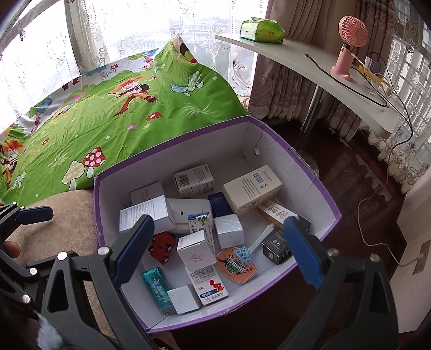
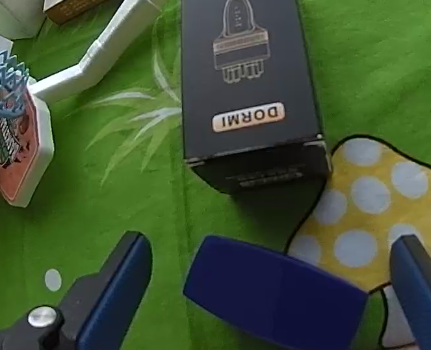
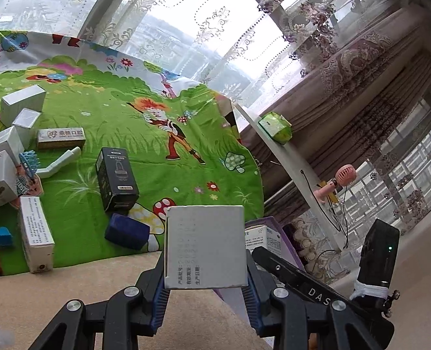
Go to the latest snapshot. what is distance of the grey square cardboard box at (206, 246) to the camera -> The depth is 0.089 m.
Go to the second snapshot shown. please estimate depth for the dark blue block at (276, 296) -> Close to 0.102 m.
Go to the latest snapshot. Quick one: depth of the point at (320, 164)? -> Close to 1.443 m.
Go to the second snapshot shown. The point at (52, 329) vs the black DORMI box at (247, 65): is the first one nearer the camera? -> yes
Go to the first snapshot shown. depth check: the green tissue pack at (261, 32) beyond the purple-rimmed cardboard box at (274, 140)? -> yes
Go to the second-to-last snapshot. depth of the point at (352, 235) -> 0.125 m or so.
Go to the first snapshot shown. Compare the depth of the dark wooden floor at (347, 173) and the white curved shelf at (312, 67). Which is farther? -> The dark wooden floor, it's more distant.
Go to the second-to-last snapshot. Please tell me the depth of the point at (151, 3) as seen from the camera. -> Approximately 0.162 m.
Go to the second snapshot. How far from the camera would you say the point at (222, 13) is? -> Somewhere near 0.118 m.
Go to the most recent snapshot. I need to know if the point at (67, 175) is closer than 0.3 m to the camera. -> yes
